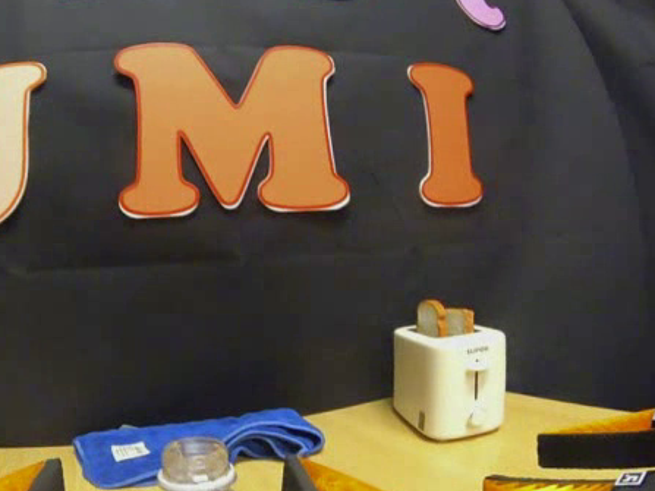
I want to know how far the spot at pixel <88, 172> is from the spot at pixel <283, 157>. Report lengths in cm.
29
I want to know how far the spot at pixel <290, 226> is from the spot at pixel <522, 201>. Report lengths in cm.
53
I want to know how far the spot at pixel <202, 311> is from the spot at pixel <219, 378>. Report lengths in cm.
13
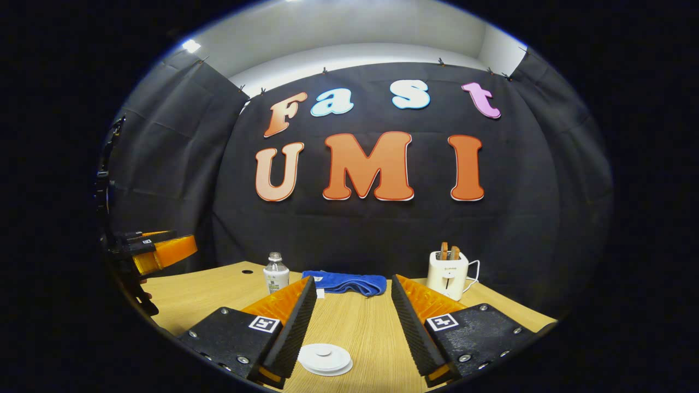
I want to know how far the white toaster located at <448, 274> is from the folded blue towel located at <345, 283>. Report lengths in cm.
33
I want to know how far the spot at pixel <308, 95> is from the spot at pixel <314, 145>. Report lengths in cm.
46
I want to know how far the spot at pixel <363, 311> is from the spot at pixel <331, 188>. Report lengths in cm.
51
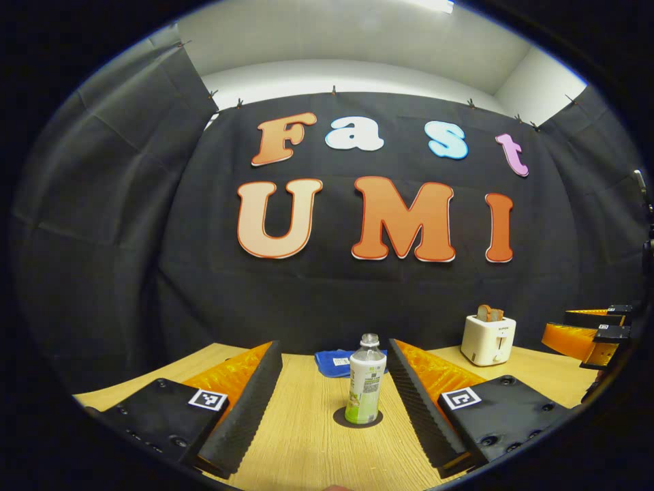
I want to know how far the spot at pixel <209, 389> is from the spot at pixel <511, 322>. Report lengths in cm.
71
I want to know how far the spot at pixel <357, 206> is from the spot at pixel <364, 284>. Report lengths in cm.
28
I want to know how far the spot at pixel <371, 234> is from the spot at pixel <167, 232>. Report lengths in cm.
78
